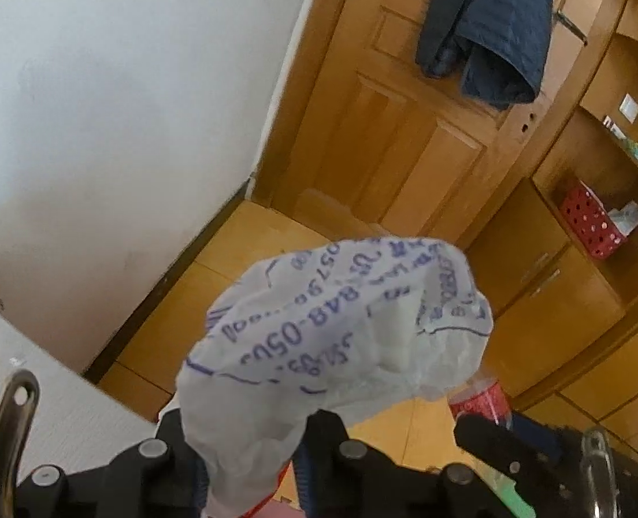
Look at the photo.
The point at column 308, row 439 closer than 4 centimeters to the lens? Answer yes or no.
no
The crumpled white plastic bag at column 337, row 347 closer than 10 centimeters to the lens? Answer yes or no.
yes
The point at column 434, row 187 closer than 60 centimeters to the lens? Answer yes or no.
no
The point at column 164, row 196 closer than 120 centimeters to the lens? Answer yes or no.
yes
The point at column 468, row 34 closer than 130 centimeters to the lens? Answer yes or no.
yes
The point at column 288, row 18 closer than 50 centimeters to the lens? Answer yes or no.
no
